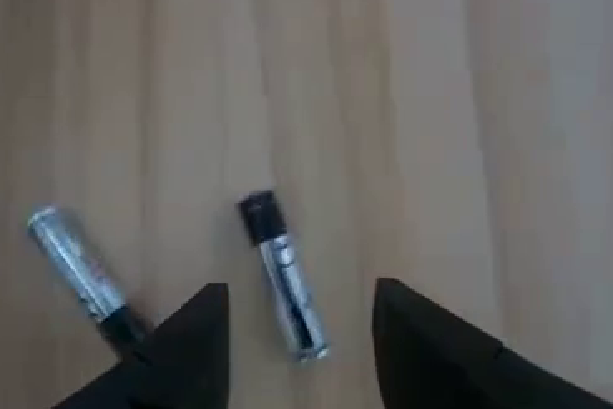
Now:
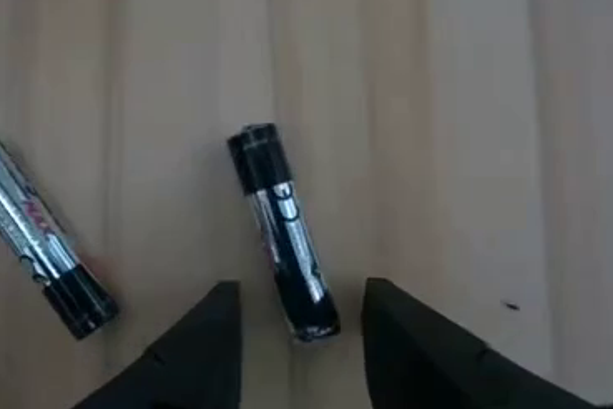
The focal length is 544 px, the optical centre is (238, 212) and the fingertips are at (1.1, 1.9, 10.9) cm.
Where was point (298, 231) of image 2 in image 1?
[293, 274]
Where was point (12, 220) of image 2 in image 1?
[72, 271]
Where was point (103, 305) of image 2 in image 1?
[142, 336]
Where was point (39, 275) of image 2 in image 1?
[93, 313]
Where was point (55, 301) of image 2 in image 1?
[106, 335]
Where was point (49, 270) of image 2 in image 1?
[101, 309]
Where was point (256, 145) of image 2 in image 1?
[260, 207]
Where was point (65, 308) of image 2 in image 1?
[113, 340]
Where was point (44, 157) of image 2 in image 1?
[96, 222]
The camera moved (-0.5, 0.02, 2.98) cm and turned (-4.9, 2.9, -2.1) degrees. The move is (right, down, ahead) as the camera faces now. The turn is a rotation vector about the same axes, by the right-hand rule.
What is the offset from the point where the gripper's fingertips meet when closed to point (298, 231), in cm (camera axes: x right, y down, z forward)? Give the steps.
In image 1: (293, 274)
Lens distortion: small
Corrected for the turn = (293, 274) rotated by (4.9, -2.9, 2.1) degrees = (264, 229)
Parallax in x = 264 - 298 = -34 px
Pixels from centre = 264 - 238 = 26 px
Depth = (focal length × move right - pixels from centre × move ahead) / parallax = (544 × (-0.5) - 26 × 2.98) / (-34) = (-272 - 77.48) / (-34) = -349.48 / (-34) = 10.3 cm
Right of the camera = (x - centre x) × depth / focal length = (298 - 238) × 10.3 / 544 = 1.1 cm
Down from the camera = (y - centre y) × depth / focal length = (231 - 212) × 10.3 / 544 = 0.4 cm
Offset = (right, down, depth) - fingertips = (1.1, 0.4, 10.3) - (1.1, 1.9, 10.9) = (0.0, -1.5, -0.6) cm
Would closing now pinch that exact spot? maybe
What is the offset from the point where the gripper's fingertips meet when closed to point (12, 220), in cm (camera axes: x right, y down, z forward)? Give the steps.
In image 1: (72, 271)
Lens distortion: small
Corrected for the turn = (72, 271) rotated by (4.9, -2.9, 2.1) degrees = (41, 218)
Parallax in x = 41 - 12 = 29 px
Pixels from centre = 41 - 238 = -197 px
Depth = (focal length × move right - pixels from centre × move ahead) / parallax = (544 × (-0.5) - (-197) × 2.98) / 29 = (-272 - (-587.06)) / 29 = 315.06 / 29 = 10.9 cm
Right of the camera = (x - centre x) × depth / focal length = (12 - 238) × 10.9 / 544 = -4.5 cm
Down from the camera = (y - centre y) × depth / focal length = (220 - 212) × 10.9 / 544 = 0.2 cm
Offset = (right, down, depth) - fingertips = (-4.5, 0.2, 10.9) - (1.1, 1.9, 10.9) = (-5.6, -1.7, 0.0) cm
Would closing now pinch that exact spot? no
